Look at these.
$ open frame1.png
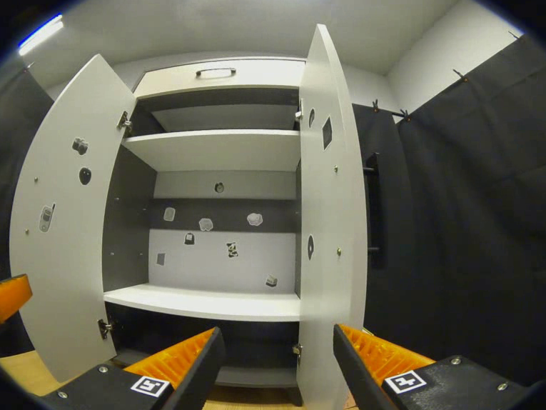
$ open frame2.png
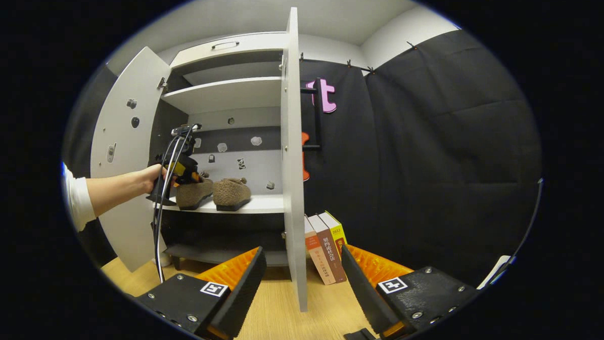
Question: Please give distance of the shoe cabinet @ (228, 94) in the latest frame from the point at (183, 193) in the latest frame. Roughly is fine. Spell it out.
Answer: Forty-five centimetres.

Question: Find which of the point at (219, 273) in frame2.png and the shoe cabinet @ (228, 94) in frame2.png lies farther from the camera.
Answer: The shoe cabinet @ (228, 94) in frame2.png.

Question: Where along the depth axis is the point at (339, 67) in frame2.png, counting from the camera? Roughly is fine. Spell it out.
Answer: Ninety-four centimetres.

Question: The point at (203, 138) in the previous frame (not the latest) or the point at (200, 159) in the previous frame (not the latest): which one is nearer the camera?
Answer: The point at (203, 138) in the previous frame (not the latest).

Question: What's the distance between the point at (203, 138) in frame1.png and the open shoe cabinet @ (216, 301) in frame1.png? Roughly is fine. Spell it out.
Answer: Forty-seven centimetres.

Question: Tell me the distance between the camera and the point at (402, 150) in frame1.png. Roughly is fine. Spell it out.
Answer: One hundred centimetres.

